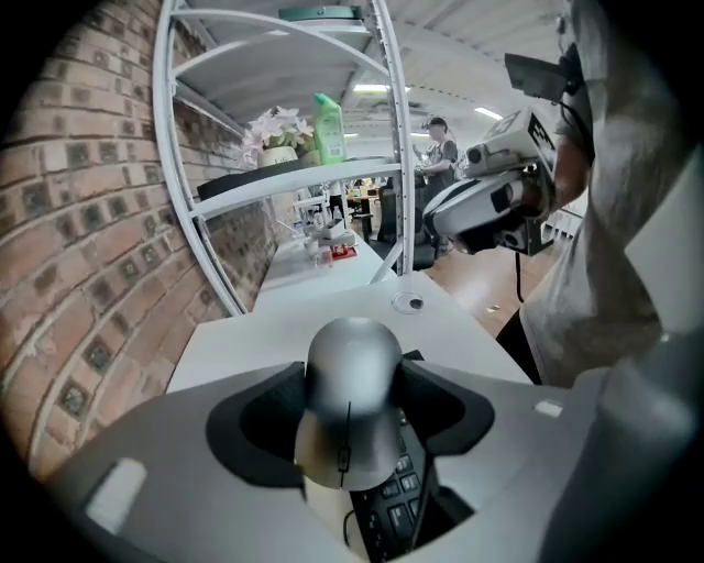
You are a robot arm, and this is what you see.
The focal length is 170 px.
i need the depth for the spot at pixel (443, 274)
(in mm) Digits only.
=> 1773
How much more distant from the viewpoint is the spot at pixel (218, 175) than the spot at pixel (329, 330) (mm)? Digits only.
=> 403
Can you estimate how far the silver mouse at (350, 409) is from the spot at pixel (263, 334) (mm)? Digits only.
=> 268
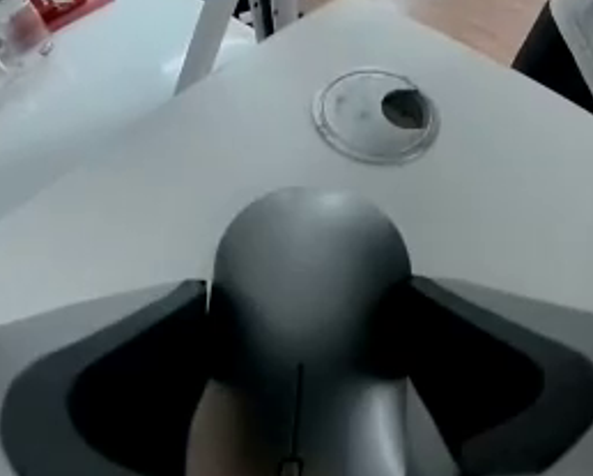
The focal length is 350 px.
i need the depth for the white desk at (580, 217)
(in mm) Digits only.
=> 142
Can you estimate how far the spot at pixel (456, 201) is from the grey mouse at (309, 258) (mm)? Digits only.
=> 79
